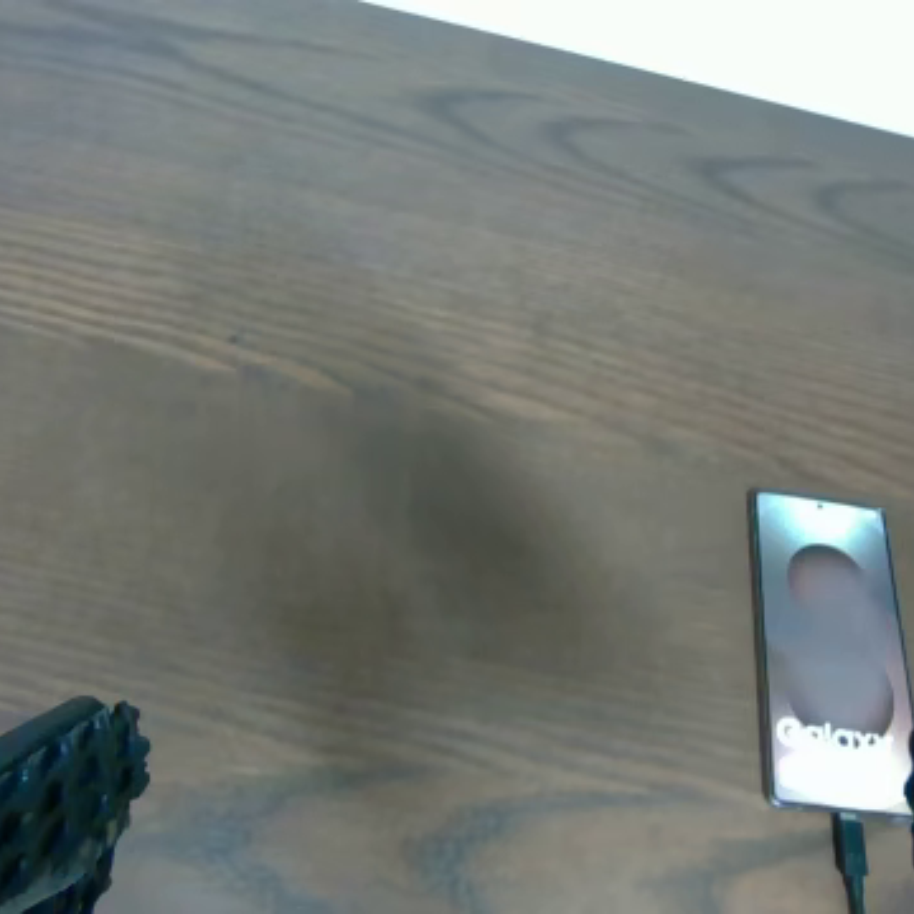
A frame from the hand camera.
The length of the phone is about 0.157 metres.
